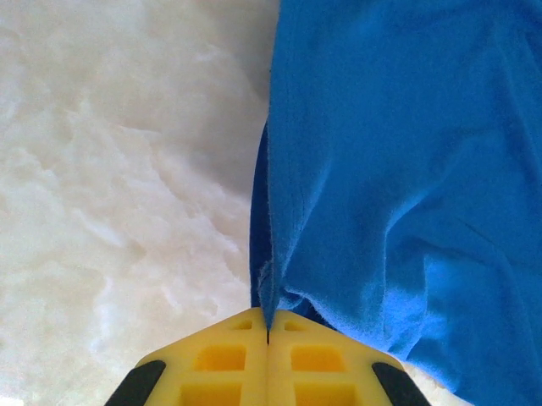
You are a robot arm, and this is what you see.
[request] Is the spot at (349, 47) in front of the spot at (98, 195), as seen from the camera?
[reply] No.
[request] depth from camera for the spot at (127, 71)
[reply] 186 mm.
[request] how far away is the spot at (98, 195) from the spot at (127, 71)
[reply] 72 mm.
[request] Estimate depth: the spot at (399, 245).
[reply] 245 mm.
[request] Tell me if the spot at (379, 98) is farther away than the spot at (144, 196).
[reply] Yes.
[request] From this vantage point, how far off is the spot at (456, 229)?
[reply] 267 mm.
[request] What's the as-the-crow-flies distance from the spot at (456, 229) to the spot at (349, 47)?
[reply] 165 mm.
